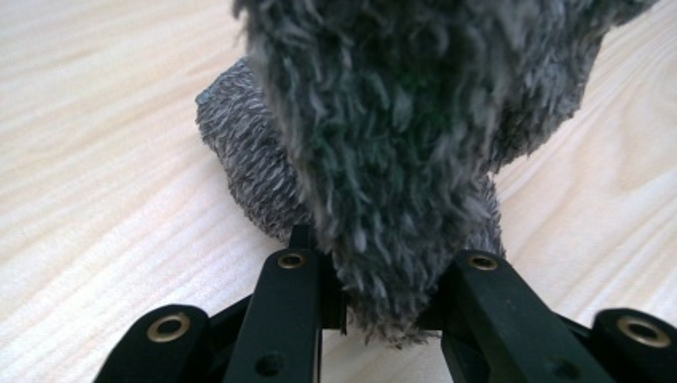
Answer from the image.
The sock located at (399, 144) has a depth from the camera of five centimetres.
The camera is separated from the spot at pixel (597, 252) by fourteen centimetres.
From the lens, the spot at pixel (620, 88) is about nineteen centimetres away.
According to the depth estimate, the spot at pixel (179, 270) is fourteen centimetres from the camera.
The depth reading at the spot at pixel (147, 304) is thirteen centimetres.
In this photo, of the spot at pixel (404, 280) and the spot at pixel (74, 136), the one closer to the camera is the spot at pixel (404, 280).
